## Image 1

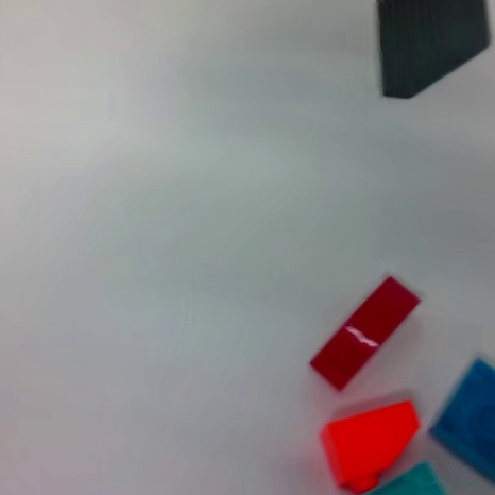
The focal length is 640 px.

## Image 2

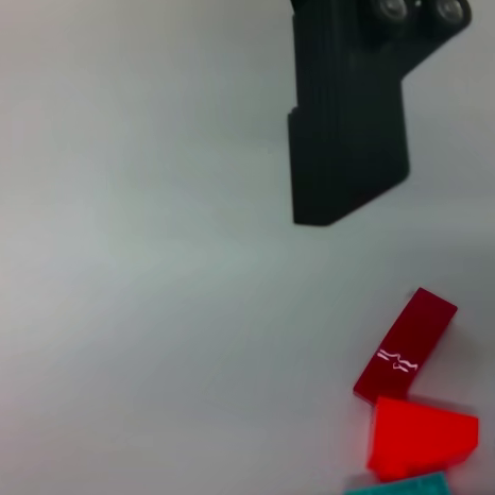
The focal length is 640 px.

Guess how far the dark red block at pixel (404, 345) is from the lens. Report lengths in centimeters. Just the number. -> 22.2
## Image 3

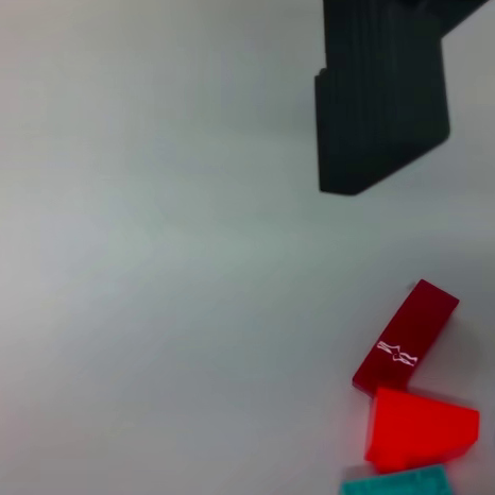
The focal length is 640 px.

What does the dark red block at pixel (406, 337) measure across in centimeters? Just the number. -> 1.6
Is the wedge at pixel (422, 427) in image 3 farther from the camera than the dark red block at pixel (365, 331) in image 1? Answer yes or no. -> No
